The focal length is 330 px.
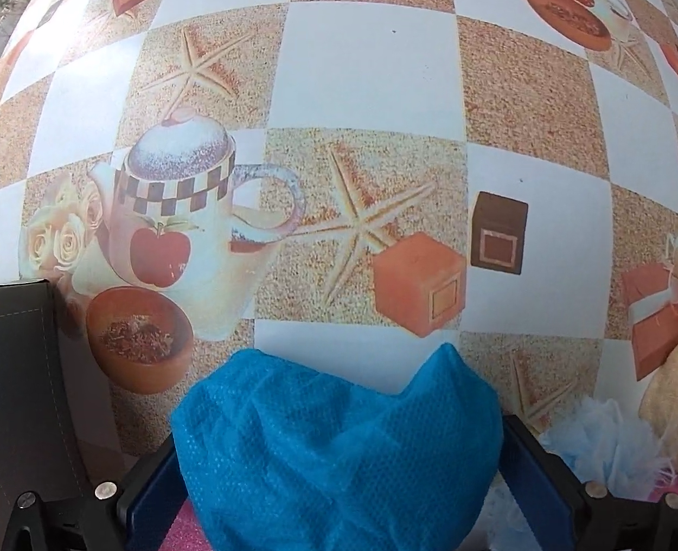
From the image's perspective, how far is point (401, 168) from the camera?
0.330ft

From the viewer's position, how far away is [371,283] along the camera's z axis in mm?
101

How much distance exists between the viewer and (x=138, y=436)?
0.105 m

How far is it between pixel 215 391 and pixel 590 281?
0.130 m

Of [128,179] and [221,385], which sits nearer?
[221,385]

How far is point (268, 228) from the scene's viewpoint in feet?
0.335

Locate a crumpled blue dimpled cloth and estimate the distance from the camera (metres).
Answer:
(337, 469), 0.056 metres

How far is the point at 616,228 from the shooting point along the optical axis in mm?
98

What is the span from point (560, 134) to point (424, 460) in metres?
0.121

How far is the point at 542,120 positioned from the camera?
9.8 centimetres

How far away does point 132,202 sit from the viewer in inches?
4.09

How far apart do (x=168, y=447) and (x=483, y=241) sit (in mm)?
115

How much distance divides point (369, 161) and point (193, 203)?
5.9 cm

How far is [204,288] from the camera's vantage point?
4.06 inches

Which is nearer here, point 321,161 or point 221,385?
point 221,385

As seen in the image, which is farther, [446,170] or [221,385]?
[446,170]

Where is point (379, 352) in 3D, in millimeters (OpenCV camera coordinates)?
(13, 24, 102)

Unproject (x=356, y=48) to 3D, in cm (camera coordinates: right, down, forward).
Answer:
(0.5, -8.3, 10.0)
